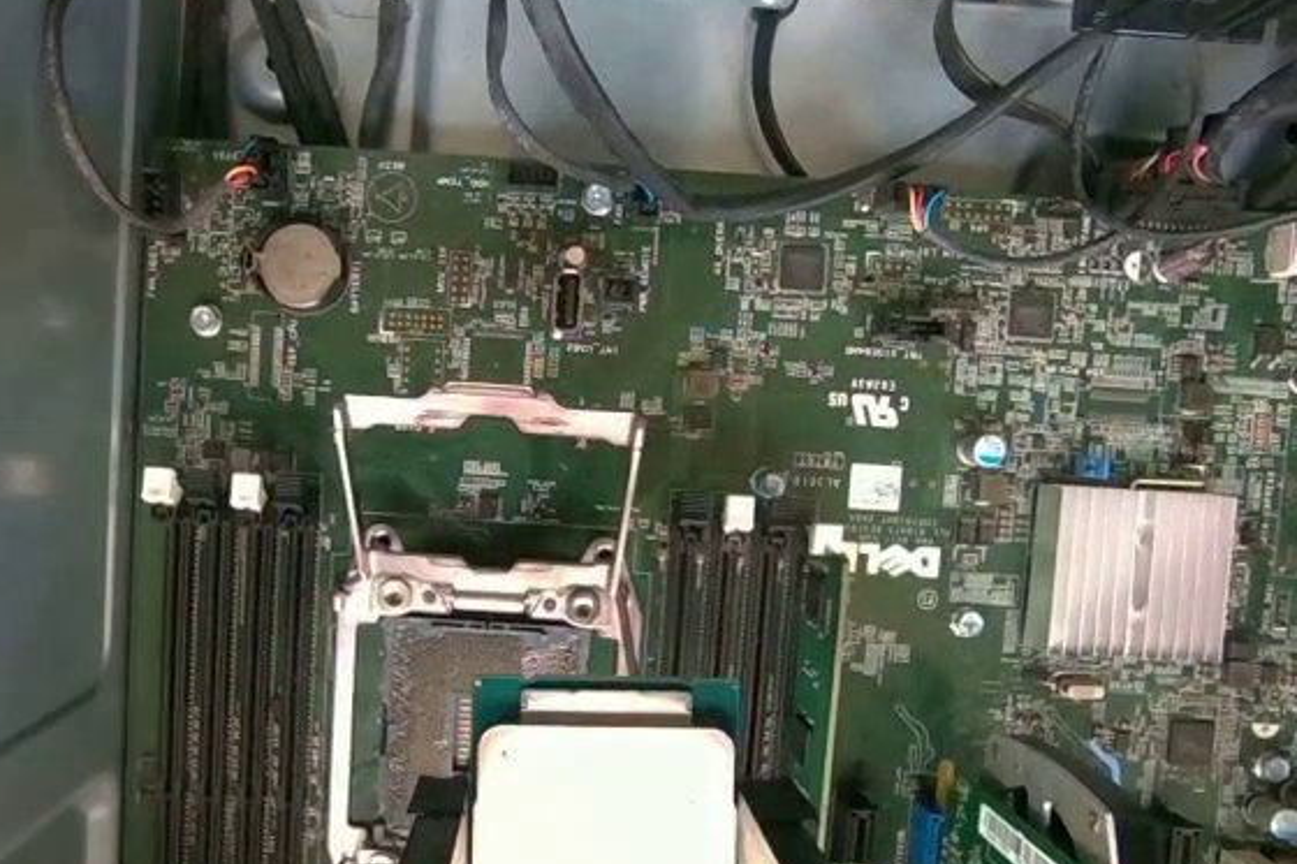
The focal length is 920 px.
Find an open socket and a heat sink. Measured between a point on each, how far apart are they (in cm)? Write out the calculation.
Open socket: pixel (452, 696), depth ≈ 22.9 cm
Heat sink: pixel (1136, 568), depth ≈ 22.5 cm
Difference in the image plane ≈ 17.3 cm
Depth difference = 22.9 - 22.5 = 0.4 cm
Distance = sqrt(difference in the image plane^2 + depth difference^2) = sqrt(17.3^2 + 0.4^2) = 17.3 cm
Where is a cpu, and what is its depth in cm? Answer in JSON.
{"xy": [605, 851], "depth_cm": 14.4}
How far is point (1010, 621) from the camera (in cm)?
23.6
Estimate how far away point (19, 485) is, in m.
0.187
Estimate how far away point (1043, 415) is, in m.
0.233
